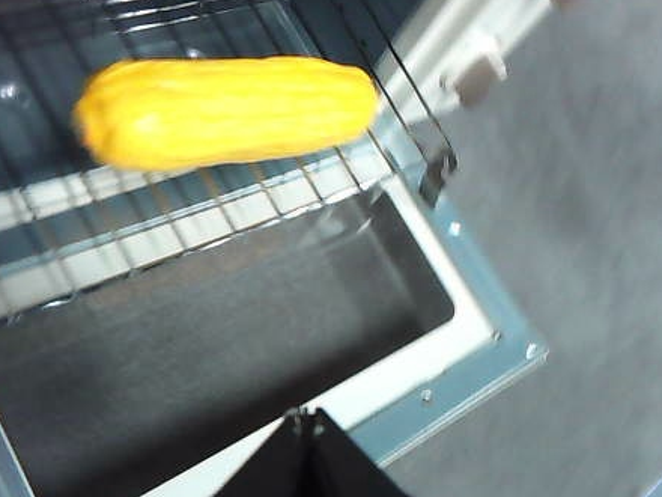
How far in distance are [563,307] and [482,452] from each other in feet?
0.407

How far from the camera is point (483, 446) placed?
376 mm

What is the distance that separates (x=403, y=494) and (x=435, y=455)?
0.924 ft

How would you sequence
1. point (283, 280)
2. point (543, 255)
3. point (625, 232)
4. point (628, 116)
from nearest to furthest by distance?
1. point (283, 280)
2. point (543, 255)
3. point (625, 232)
4. point (628, 116)

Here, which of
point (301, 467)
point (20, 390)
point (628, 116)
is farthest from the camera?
point (628, 116)

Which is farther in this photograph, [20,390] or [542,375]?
[542,375]

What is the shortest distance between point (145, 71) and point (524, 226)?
28.2 cm

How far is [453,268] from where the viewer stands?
15.45 inches

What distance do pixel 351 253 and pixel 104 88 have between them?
0.566ft

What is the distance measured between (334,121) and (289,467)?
0.253m

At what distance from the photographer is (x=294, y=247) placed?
1.250ft

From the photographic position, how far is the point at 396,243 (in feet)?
1.344

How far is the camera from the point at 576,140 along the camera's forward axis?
0.525 metres

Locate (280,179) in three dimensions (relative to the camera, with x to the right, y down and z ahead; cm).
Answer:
(-2.9, -4.0, 39.7)

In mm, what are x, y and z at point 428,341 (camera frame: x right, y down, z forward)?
(51, 49, 359)

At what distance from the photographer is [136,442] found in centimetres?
29.9

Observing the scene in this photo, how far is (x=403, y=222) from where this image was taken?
1.360 feet

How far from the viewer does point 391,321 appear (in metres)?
0.386

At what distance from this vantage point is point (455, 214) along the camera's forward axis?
0.410m

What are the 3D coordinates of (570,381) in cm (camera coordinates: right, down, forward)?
(14.8, 8.3, 42.4)

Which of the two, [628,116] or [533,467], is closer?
[533,467]

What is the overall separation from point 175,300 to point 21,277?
0.071 m

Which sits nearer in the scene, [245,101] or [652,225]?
[245,101]
